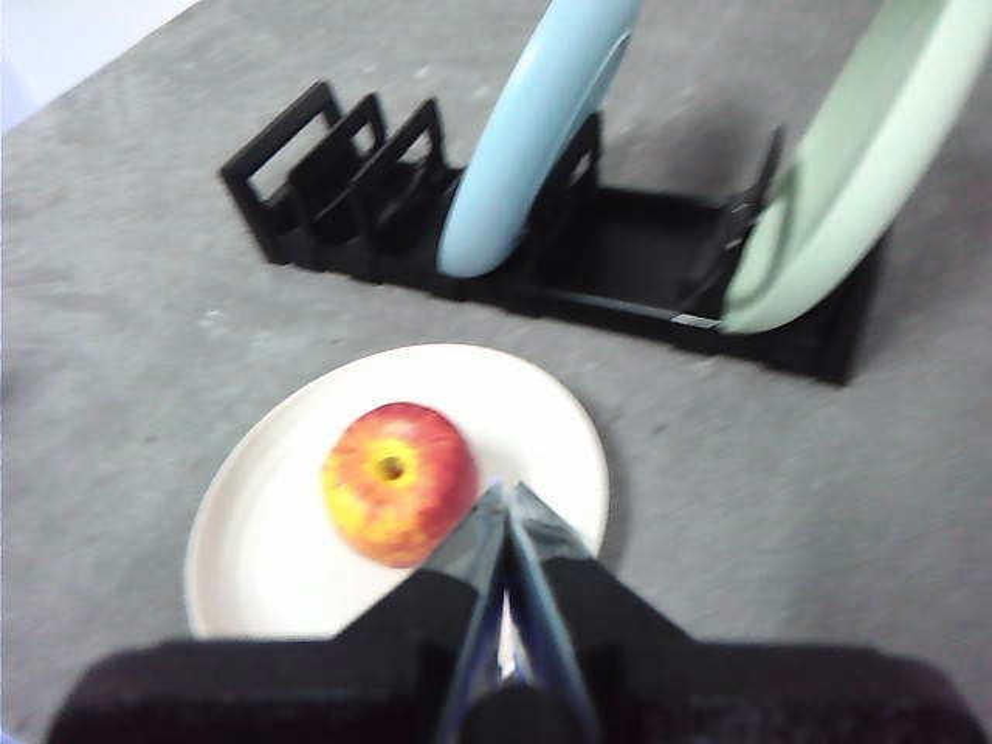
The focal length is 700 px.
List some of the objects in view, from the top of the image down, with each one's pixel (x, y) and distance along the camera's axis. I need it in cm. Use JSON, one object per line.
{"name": "blue plate", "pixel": [568, 67], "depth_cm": 30.0}
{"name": "black dish rack", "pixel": [368, 203], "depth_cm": 44.5}
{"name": "red yellow apple", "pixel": [400, 476], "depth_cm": 29.6}
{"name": "white plate", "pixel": [265, 557], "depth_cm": 34.3}

